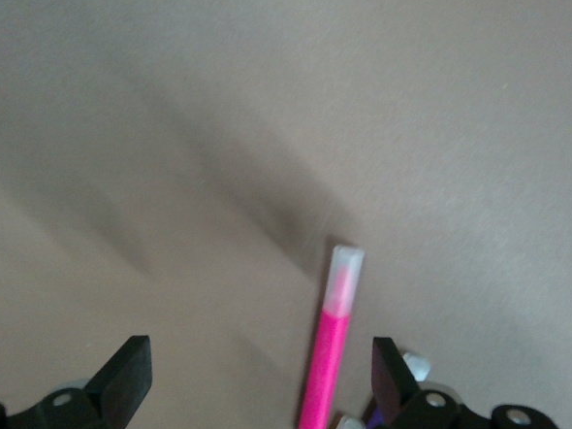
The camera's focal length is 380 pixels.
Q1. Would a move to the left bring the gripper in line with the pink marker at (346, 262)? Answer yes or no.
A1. No

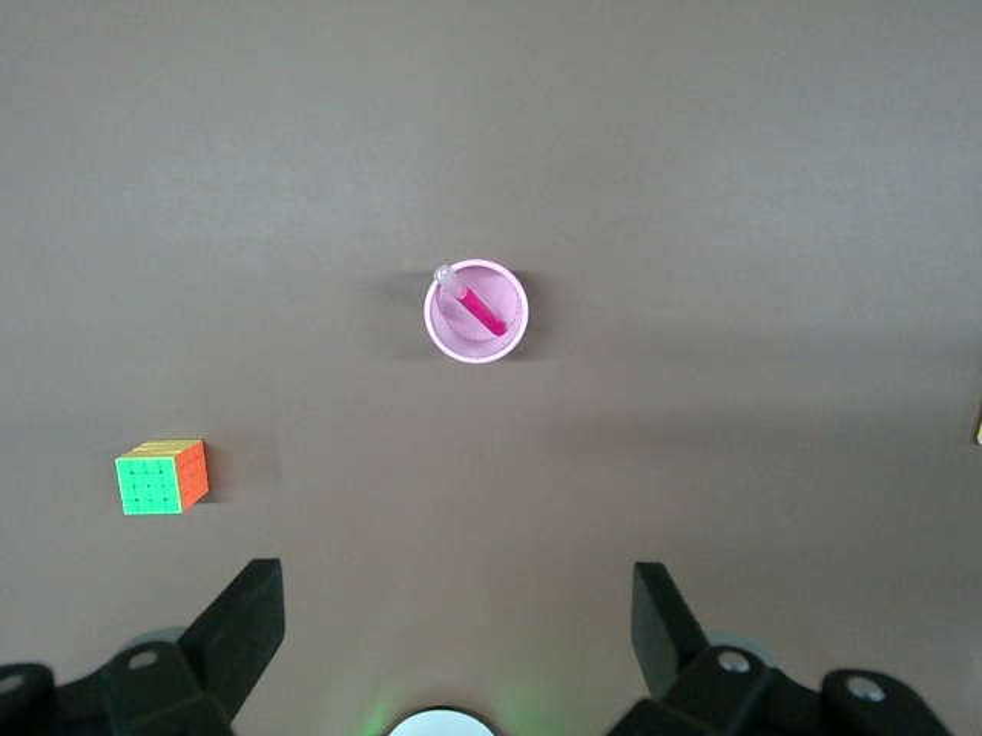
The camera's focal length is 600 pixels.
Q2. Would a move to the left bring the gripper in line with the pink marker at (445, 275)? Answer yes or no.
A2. Yes

